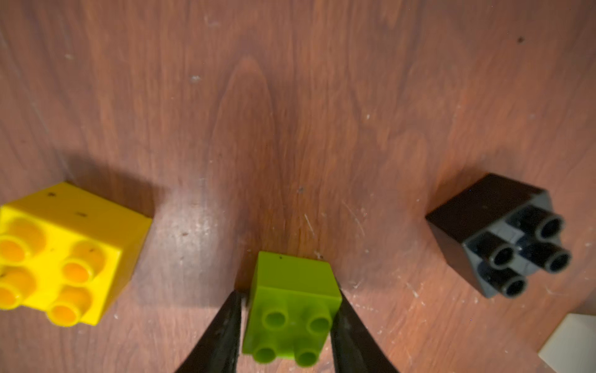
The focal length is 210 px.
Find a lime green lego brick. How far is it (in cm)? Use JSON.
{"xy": [295, 290], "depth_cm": 7.5}
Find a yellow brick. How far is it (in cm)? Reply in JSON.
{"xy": [73, 238], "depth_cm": 6.4}
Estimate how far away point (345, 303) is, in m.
0.083
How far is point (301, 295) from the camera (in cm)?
7.5
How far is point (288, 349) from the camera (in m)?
0.080
